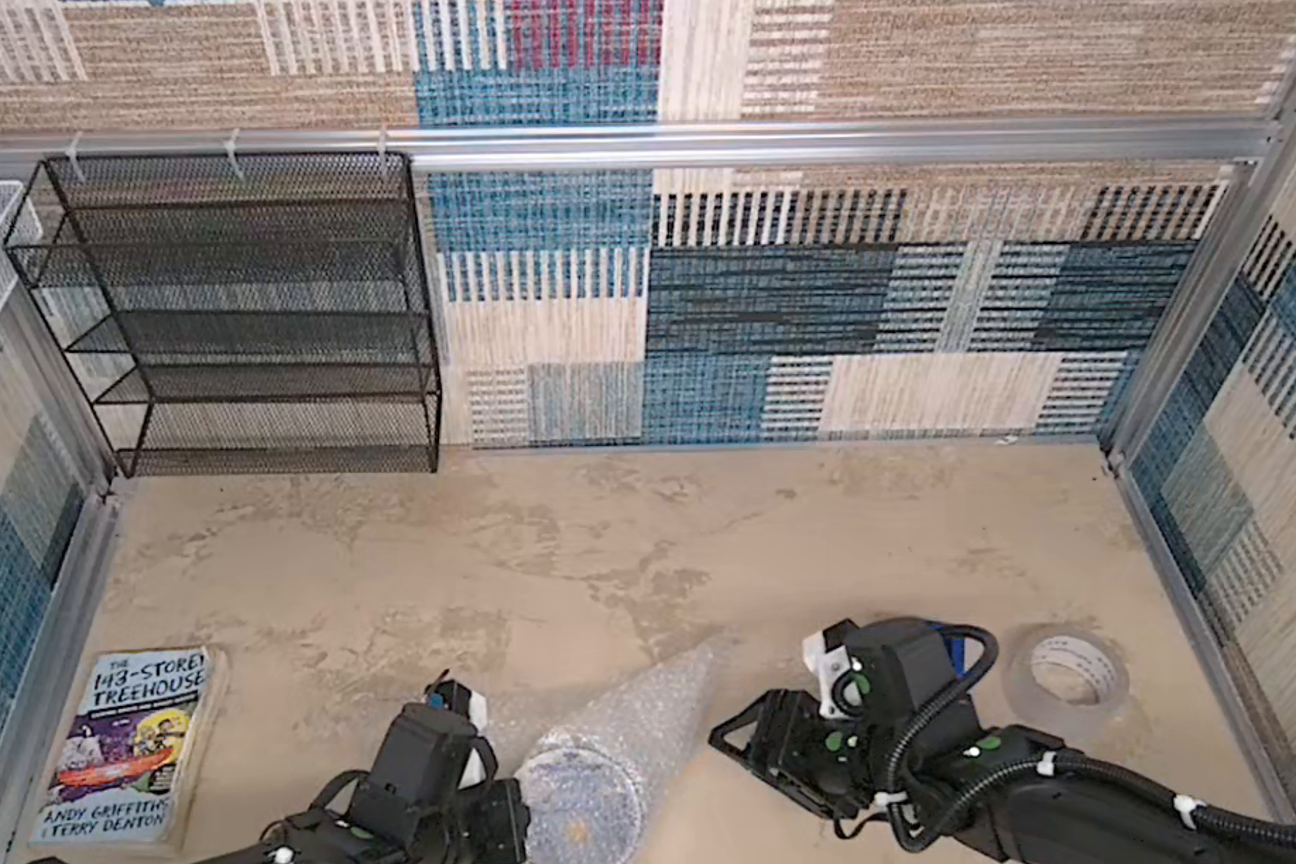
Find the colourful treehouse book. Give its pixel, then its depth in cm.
(134, 720), 99.2 cm
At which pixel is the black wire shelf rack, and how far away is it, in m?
(218, 312), 1.121 m
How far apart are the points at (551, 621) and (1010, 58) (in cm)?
65.9
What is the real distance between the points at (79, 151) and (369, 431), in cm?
42.7
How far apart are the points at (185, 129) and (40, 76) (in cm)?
12.0
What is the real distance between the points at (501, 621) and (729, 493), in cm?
30.6
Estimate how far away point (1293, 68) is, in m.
0.926
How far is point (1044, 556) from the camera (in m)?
1.141
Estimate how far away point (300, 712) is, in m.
1.025
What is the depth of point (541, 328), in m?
1.147
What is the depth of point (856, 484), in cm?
121.2
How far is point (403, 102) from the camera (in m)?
0.942
